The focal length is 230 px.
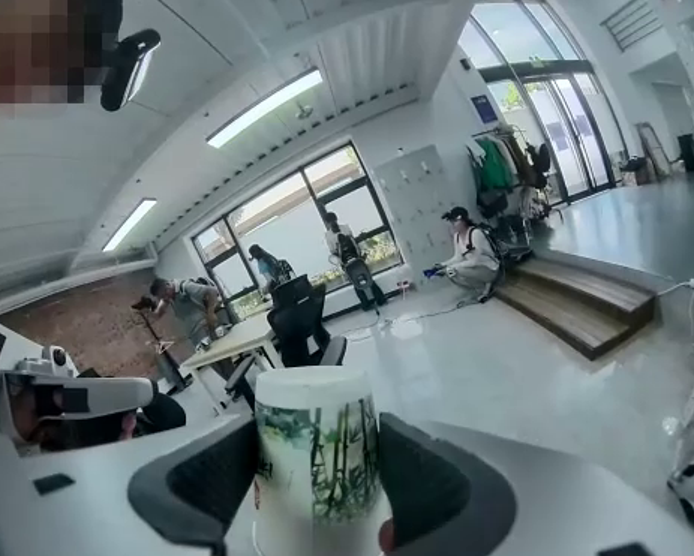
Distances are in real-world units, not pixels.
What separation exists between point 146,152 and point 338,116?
2684 millimetres

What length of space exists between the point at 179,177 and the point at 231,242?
1678mm

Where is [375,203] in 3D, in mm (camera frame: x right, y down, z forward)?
(486, -1257, 3783)

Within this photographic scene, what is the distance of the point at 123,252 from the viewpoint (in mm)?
3086

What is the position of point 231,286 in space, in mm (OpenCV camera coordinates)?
(-2299, 142, 4162)

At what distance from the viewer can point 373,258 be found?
399.4 cm

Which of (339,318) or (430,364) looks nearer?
(430,364)

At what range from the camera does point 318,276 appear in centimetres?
404.8

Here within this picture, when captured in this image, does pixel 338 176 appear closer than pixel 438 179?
No

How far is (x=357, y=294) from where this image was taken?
3.69 m

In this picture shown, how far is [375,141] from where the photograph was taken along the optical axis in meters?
3.35

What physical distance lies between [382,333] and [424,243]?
1.42 metres

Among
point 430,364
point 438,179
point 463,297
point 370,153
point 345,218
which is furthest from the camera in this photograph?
point 345,218

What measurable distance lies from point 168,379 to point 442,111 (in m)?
6.51

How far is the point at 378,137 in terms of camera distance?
3331 mm

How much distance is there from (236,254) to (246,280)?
0.56 meters

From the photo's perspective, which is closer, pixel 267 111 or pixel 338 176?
pixel 267 111

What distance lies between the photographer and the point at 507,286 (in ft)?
7.08

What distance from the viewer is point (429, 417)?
1197 millimetres

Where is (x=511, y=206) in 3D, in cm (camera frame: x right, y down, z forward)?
(254.3, -115.0, 314.5)

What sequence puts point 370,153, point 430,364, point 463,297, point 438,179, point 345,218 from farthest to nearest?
point 345,218 → point 370,153 → point 438,179 → point 463,297 → point 430,364

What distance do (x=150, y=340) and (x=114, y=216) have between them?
90.76 inches

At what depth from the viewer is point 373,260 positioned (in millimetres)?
4001
